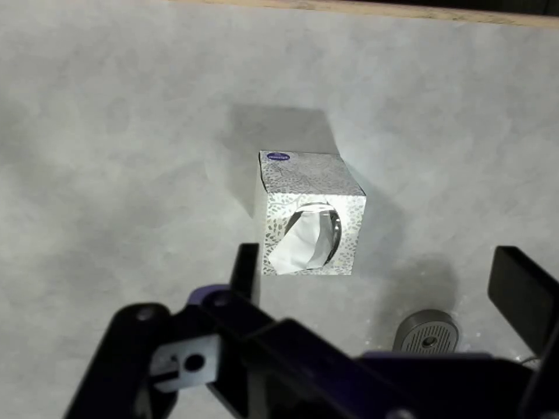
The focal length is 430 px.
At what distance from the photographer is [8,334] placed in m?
0.676

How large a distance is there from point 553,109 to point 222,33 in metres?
0.471

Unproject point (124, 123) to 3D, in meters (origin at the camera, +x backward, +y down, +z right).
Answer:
(-0.541, -0.107, -0.191)

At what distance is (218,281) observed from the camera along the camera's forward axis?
66.9 centimetres

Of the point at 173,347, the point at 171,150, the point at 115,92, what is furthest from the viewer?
the point at 171,150

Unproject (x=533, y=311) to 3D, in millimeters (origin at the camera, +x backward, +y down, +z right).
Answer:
(-129, 32, 79)

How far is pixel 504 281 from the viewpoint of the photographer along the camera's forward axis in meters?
0.148

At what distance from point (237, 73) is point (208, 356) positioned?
1.513 ft

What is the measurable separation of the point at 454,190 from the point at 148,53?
466mm

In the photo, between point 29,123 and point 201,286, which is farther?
point 201,286

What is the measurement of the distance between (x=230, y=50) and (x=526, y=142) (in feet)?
1.458

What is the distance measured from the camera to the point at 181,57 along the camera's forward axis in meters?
0.511

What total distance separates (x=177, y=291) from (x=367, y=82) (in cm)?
41.7

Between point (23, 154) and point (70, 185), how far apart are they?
6.4cm

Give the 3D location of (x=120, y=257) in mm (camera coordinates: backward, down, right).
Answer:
(-630, 70, -229)

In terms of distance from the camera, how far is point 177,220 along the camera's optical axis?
2.007 feet

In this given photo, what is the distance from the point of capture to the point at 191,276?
65.9cm

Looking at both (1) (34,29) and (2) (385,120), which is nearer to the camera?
(1) (34,29)

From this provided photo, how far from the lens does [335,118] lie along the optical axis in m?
0.566

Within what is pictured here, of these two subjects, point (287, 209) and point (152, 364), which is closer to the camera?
point (152, 364)

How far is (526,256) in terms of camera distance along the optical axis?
0.467ft

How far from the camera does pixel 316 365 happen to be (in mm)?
84

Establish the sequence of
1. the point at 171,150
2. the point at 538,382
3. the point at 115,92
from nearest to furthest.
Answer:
the point at 538,382 < the point at 115,92 < the point at 171,150
